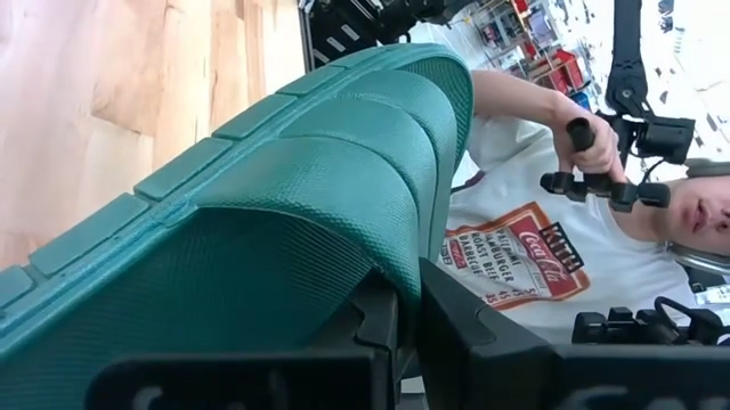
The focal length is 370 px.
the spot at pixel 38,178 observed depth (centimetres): 22.1
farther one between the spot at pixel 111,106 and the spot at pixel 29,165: spot at pixel 111,106
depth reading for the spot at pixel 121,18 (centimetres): 30.4
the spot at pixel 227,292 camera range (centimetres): 11.6
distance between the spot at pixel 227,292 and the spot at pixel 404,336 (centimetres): 6.0
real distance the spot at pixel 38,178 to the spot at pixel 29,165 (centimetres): 0.9
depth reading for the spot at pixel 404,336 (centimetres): 8.6
